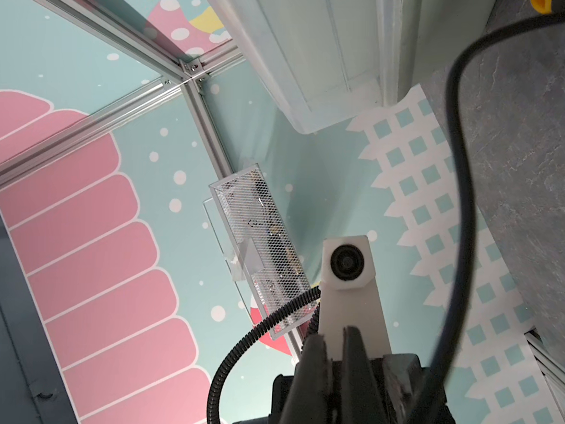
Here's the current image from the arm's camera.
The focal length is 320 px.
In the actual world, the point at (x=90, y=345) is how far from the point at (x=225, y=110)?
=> 0.569m
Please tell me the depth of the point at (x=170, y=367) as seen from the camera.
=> 0.771m
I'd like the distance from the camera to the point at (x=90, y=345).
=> 0.814m
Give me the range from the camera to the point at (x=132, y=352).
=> 0.791m
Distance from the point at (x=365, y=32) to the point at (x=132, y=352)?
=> 0.787m
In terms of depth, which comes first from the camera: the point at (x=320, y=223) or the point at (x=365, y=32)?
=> the point at (x=365, y=32)
